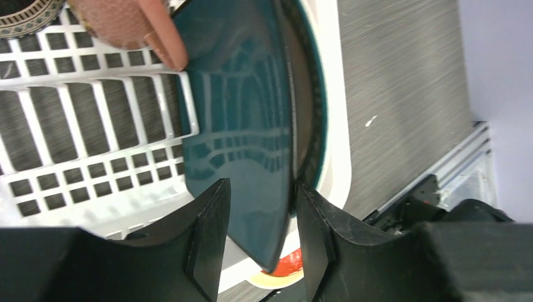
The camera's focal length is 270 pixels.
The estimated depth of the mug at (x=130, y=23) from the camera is 8 in.
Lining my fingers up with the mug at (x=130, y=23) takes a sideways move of 4 in to the left.
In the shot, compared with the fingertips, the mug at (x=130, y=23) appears higher.
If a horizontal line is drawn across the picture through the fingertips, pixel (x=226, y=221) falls below it.
